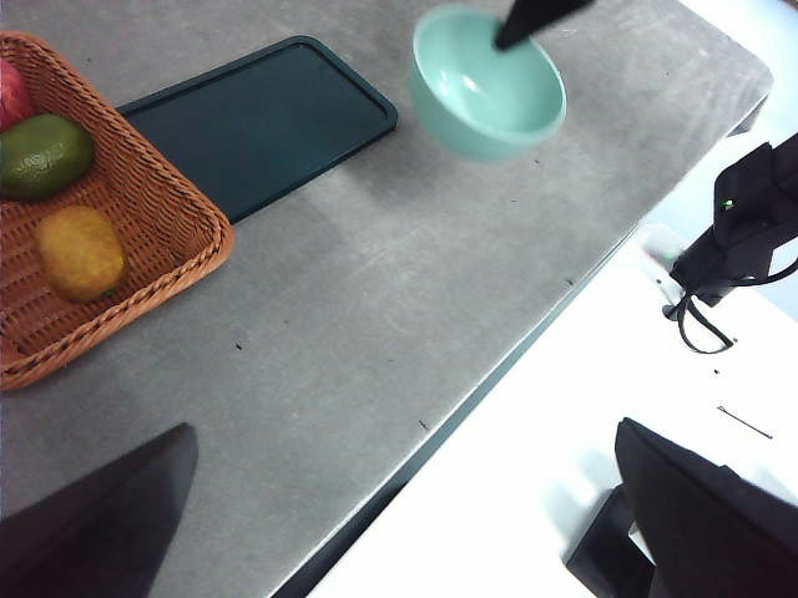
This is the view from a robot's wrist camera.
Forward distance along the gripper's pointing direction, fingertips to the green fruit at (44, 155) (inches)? Roughly 13.1 in ahead of the tips.
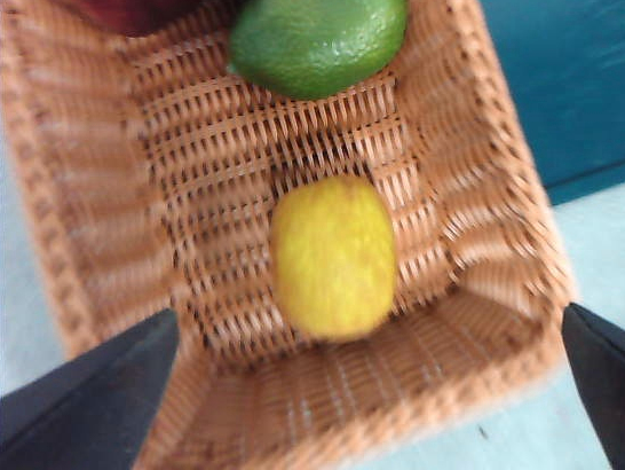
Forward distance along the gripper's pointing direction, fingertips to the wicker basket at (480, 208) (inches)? Roughly 4.4 in ahead of the tips.
